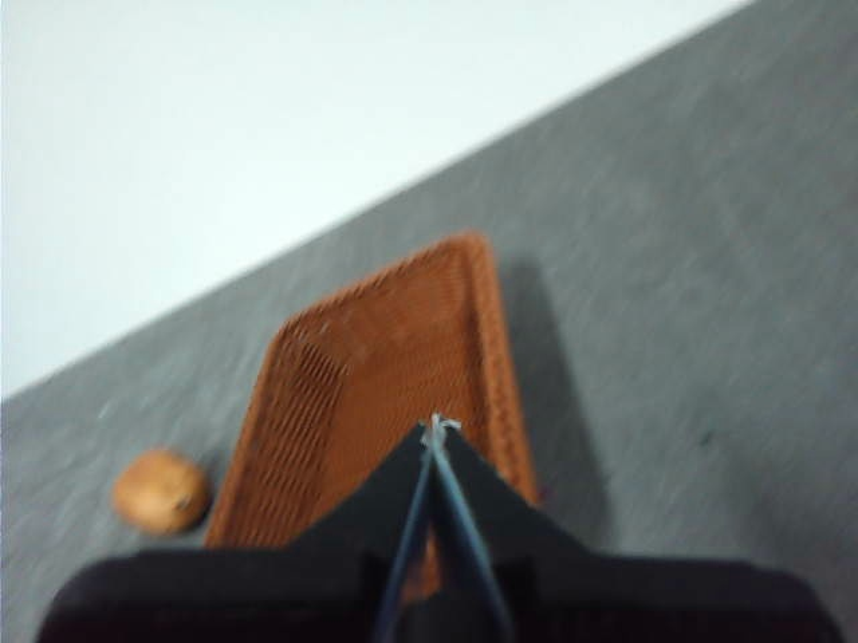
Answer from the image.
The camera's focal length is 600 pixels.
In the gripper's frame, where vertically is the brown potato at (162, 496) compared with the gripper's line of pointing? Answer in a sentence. The up/down move of the end effector in its own frame that lines it up with the brown potato at (162, 496) is 0.20 m down.
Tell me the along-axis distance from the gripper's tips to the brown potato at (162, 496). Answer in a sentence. The approach-axis offset between the TCP and the brown potato at (162, 496) is 0.24 m.
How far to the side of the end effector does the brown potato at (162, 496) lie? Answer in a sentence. Lining my fingers up with the brown potato at (162, 496) takes a sideways move of 0.20 m left.
